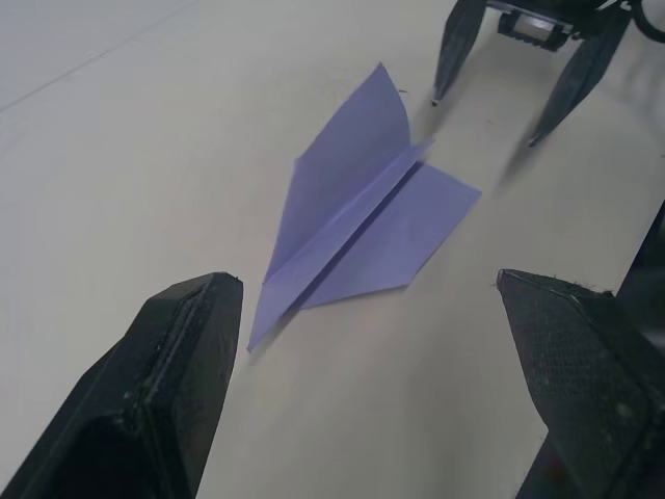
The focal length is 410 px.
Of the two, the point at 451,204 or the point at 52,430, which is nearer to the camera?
the point at 52,430

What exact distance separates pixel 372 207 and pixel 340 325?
69 mm

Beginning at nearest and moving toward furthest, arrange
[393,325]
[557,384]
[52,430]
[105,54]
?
[52,430] → [557,384] → [393,325] → [105,54]

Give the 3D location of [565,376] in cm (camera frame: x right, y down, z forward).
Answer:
(4.2, 2.3, 7.3)

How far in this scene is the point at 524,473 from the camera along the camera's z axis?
0.143 meters

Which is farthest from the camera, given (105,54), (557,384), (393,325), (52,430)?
(105,54)

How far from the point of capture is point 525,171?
0.788 feet

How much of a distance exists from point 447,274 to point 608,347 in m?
0.142

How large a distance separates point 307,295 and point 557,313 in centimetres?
13.5

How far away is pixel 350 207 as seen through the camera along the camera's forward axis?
0.226 meters

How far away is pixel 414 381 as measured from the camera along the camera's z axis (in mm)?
168

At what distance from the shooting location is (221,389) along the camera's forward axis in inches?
3.24

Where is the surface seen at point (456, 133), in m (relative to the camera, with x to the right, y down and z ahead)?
(0.079, -0.073, 0.261)

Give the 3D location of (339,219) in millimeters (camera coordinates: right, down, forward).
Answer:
(3, -16, 222)

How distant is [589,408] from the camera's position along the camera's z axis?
66 mm

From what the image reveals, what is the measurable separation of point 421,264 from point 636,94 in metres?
0.208

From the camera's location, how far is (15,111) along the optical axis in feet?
0.989

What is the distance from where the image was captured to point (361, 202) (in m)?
0.227

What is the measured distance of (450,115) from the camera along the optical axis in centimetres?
26.9

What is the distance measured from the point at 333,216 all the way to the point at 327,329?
2.44 inches

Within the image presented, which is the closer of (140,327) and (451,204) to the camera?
(140,327)

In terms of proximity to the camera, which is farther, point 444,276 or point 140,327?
point 444,276

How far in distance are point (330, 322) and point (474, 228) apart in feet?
0.304
